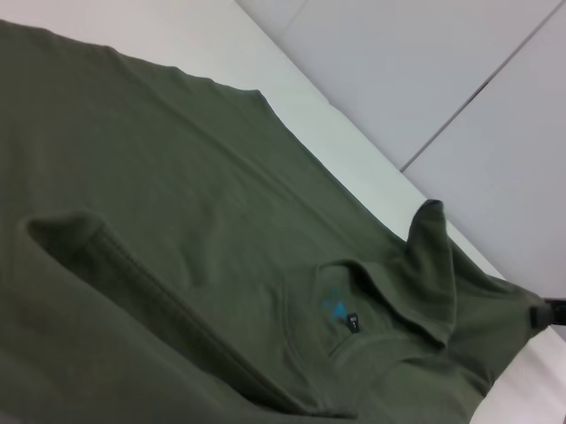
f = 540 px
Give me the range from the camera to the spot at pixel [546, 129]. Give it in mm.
About 850 millimeters.
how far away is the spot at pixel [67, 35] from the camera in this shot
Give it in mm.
About 469 millimeters.
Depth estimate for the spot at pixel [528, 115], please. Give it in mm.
About 864 millimeters.
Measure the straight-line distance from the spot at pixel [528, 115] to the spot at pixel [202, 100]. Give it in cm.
About 56 centimeters.
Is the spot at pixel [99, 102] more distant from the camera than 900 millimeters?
No.
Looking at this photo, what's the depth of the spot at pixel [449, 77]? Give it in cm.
About 93 centimeters.
